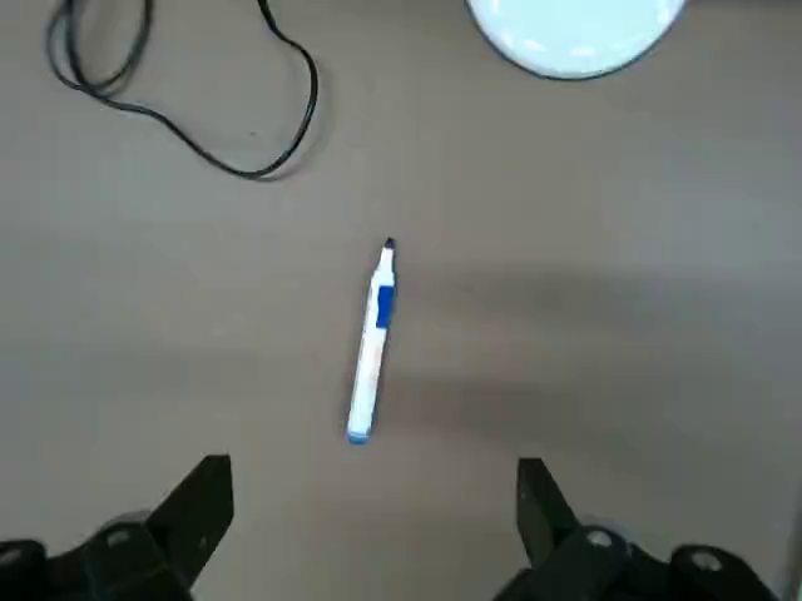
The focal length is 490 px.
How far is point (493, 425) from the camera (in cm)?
33.1
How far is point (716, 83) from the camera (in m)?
0.31
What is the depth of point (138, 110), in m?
0.31
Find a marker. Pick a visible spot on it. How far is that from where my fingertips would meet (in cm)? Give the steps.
Where the fingertips would meet: at (377, 465), depth ~ 15.6 cm
Marker: at (382, 282), depth ~ 31.3 cm
Ahead = object depth - fingertip depth = 31.3 - 15.6 = 15.7 cm
Right of the fingertips ~ -0.5 cm
Down from the fingertips ~ -6.7 cm
Distance = sqrt(ahead**2 + right**2 + down**2) = sqrt(15.7**2 + (-0.5)**2 + (-6.7)**2) = 17.1 cm
